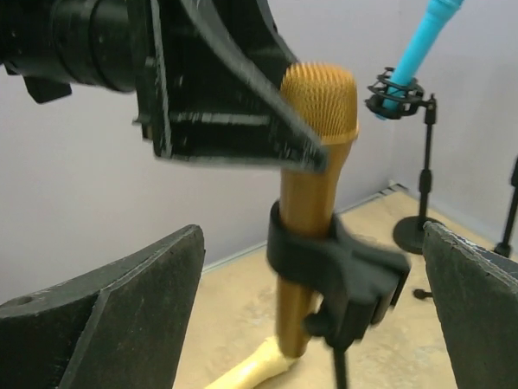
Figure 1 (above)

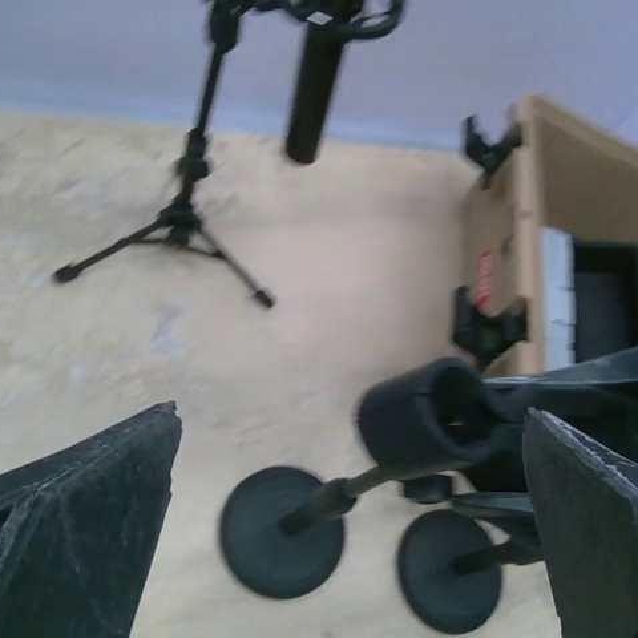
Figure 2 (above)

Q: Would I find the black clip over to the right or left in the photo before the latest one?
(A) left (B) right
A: B
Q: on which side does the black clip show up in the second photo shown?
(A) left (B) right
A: B
